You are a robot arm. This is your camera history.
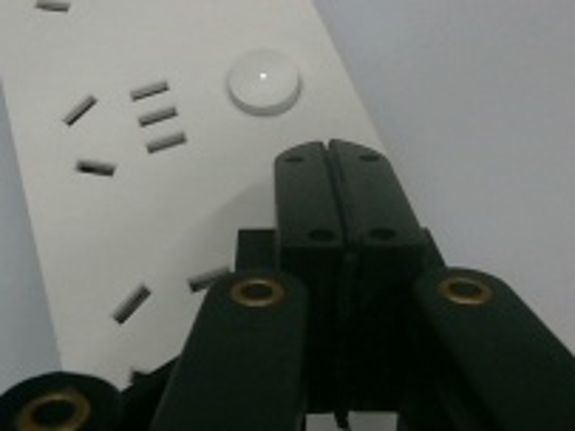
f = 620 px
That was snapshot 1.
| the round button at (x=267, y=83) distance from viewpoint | 12.4 cm |
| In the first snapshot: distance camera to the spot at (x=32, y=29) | 13.3 cm |
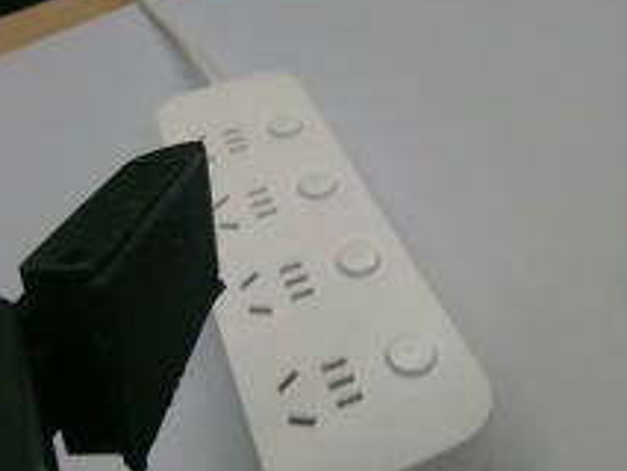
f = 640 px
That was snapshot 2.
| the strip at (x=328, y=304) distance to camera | 20.9 cm |
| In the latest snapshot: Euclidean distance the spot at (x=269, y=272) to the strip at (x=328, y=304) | 2.5 cm |
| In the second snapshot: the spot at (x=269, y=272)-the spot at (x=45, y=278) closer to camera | the spot at (x=45, y=278) |
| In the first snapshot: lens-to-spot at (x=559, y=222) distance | 14.5 cm |
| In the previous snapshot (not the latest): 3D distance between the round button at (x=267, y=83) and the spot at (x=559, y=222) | 7.6 cm |
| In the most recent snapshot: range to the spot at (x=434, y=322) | 19.9 cm |
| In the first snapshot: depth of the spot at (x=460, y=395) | 6.4 cm |
